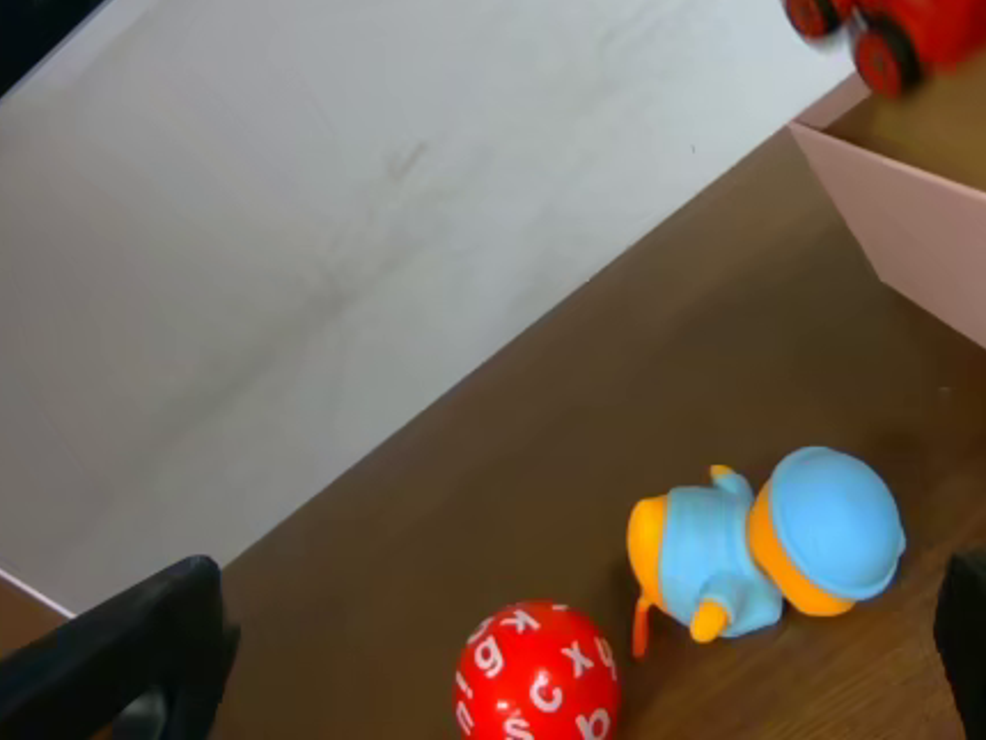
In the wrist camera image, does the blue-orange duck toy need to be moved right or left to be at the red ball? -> left
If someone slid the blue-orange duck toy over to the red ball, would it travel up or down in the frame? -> down
